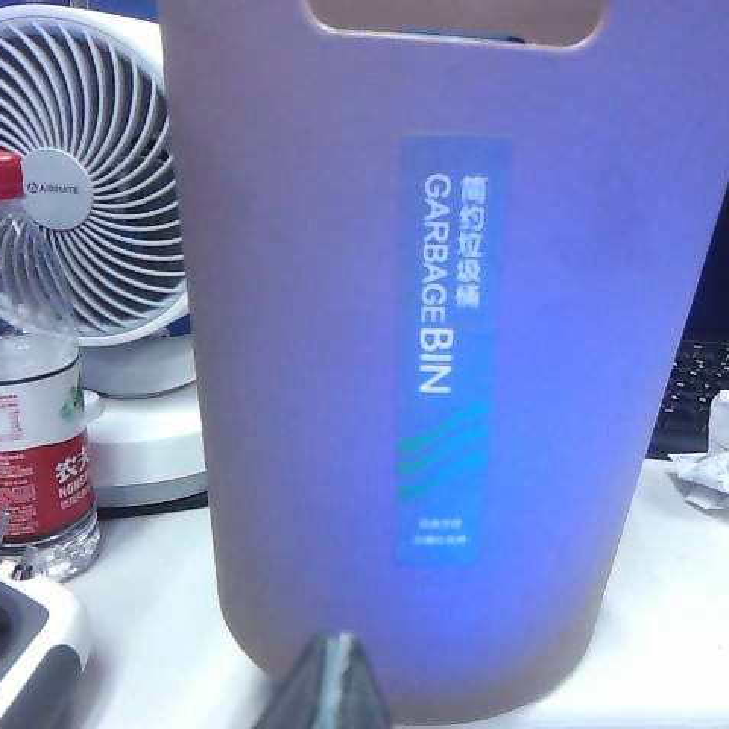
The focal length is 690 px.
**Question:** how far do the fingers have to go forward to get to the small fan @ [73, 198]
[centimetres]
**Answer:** about 32.8 cm

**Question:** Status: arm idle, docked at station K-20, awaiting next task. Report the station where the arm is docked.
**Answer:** Station K-20

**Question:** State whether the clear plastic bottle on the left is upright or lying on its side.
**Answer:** The bottle is standing upright.

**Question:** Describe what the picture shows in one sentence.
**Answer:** A garbage bin lit with a bluish-purple tint stands on a white table, with a white fan and a red-labelled plastic bottle on the left and part of a black keyboard and some crumpled white material on the right.

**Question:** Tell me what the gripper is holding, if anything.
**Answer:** Nothing that can be seen

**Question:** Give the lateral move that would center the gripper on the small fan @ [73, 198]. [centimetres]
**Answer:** left 18.3 cm

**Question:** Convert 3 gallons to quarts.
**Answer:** 12 quarts

